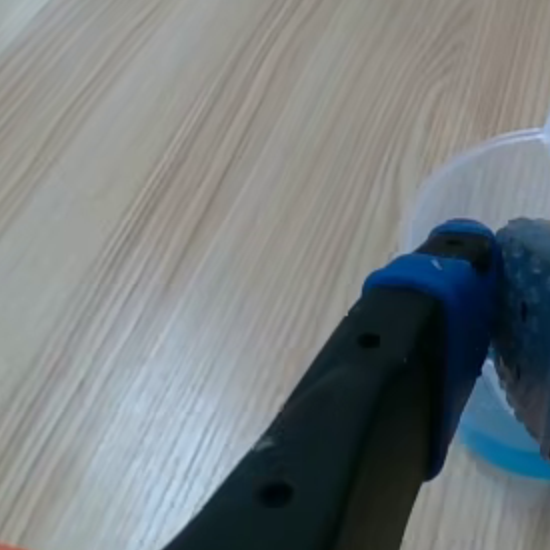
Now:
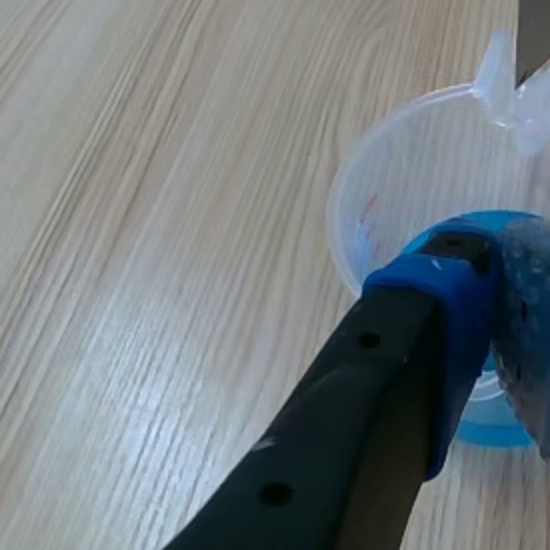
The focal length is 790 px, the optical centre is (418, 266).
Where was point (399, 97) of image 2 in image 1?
[460, 139]
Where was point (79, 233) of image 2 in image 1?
[148, 244]
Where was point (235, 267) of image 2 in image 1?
[295, 287]
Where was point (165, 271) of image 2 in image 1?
[228, 286]
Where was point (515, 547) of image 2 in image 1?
out of view
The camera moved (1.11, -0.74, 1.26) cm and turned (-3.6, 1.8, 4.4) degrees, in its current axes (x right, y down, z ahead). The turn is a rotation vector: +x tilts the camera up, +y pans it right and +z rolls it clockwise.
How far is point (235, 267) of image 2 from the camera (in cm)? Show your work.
In image 1: (295, 287)
Lens distortion: small
Corrected for the turn = (295, 287) rotated by (3.6, -1.8, -4.4) degrees = (270, 248)
Parallax in x = 270 − 235 = 35 px
Pixels from centre = 270 − 418 = -148 px
Depth = (focal length × move right − pixels from centre × move ahead) / parallax = (790 × 1.11 − (-148) × 1.26) / 35 = (876.9 − (-186.48)) / 35 = 1063.38 / 35 = 30.4 cm
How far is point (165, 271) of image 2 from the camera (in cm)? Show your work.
In image 1: (228, 286)
Lens distortion: small
Corrected for the turn = (228, 286) rotated by (3.6, -1.8, -4.4) degrees = (202, 252)
Parallax in x = 202 − 165 = 37 px
Pixels from centre = 202 − 418 = -216 px
Depth = (focal length × move right − pixels from centre × move ahead) / parallax = (790 × 1.11 − (-216) × 1.26) / 37 = (876.9 − (-272.16)) / 37 = 1149.06 / 37 = 31.1 cm
